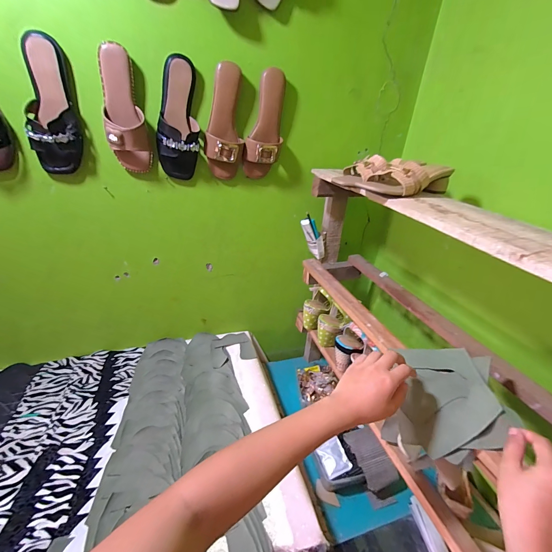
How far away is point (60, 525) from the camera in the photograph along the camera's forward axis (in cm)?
53.9

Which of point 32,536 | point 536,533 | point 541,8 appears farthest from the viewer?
point 541,8

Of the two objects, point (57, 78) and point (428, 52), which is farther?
point (428, 52)

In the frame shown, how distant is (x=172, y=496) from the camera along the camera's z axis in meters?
0.262

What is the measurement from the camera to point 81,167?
0.694 m

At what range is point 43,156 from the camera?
2.177 ft

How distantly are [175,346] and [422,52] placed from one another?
1.138m

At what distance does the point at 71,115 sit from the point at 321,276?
27.53 inches

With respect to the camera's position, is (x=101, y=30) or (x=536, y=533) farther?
(x=101, y=30)

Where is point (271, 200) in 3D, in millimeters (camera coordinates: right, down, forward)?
(-14, -227, 876)

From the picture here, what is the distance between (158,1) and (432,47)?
71.0 centimetres

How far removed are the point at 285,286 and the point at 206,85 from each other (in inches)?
24.68

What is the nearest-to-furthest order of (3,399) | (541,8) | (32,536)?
(32,536) → (541,8) → (3,399)

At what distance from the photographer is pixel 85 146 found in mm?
678

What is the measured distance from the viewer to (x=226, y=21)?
0.653 metres

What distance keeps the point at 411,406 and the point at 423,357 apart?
0.317ft

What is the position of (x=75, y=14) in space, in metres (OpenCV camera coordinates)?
(-0.403, -0.525, 0.583)

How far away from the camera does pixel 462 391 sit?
0.442m

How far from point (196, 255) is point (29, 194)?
17.24 inches

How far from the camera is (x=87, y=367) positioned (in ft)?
2.875

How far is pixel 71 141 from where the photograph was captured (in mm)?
647

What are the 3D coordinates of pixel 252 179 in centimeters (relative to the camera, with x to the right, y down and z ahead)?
(-6.7, -27.0, 81.4)
